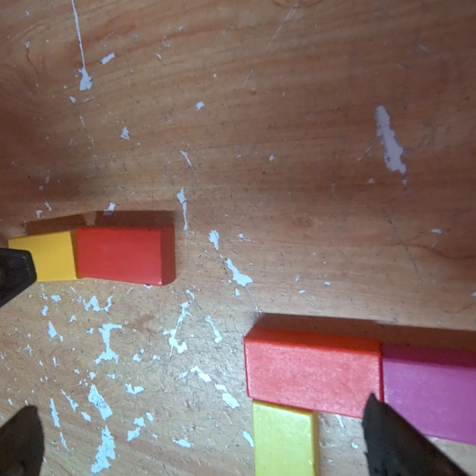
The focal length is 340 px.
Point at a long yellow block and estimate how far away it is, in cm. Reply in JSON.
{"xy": [285, 428], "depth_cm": 15.9}
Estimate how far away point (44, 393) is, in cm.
25.5
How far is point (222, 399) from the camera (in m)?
0.19
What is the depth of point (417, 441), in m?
0.08
